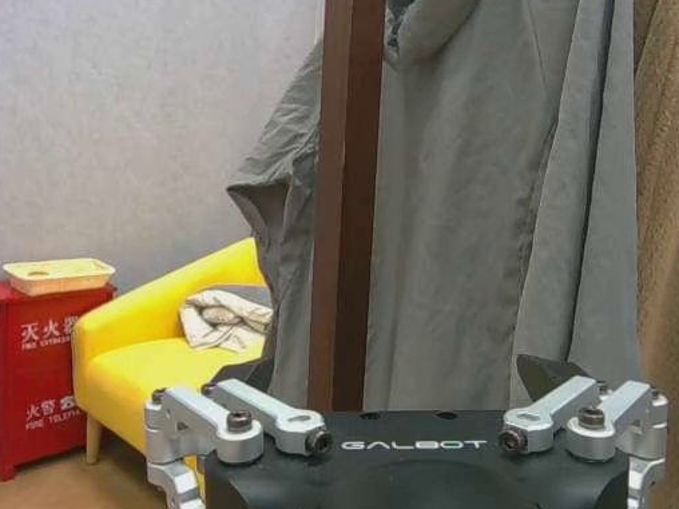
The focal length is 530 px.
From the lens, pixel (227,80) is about 2310 mm away.
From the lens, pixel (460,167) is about 445 mm away.
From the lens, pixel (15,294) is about 1704 mm away.
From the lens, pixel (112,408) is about 1642 mm away.
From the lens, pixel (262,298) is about 1917 mm away.
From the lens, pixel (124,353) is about 1797 mm away.
